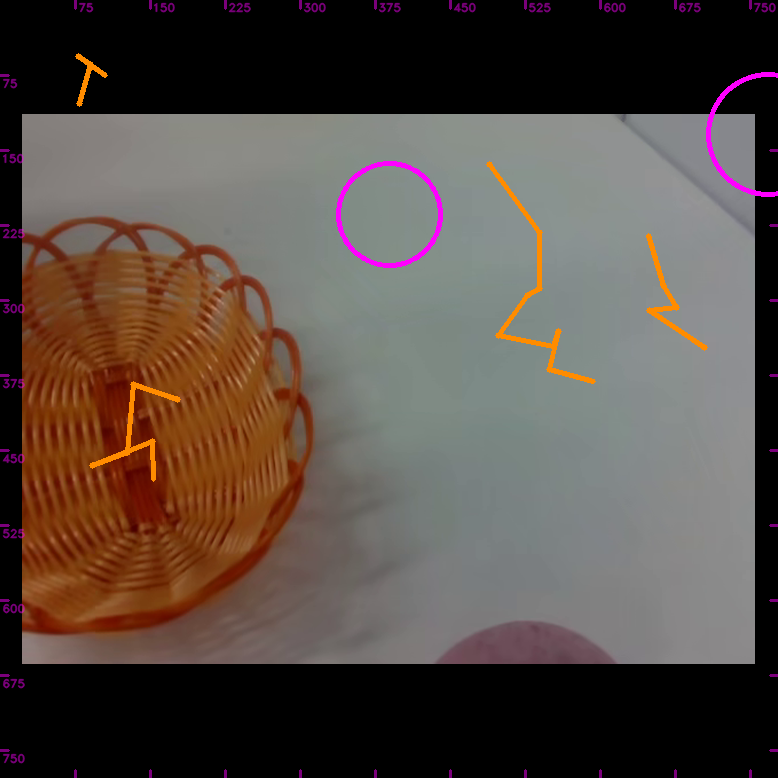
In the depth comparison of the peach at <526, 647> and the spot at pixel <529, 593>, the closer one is the peach at <526, 647>.
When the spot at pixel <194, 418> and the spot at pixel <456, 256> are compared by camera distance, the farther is the spot at pixel <456, 256>.
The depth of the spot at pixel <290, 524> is 0.25 m.
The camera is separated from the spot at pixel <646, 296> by 0.34 m.
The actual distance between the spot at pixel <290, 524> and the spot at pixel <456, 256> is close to 0.17 m.
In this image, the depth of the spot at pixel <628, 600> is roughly 0.24 m.
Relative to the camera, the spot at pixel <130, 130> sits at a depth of 0.40 m.
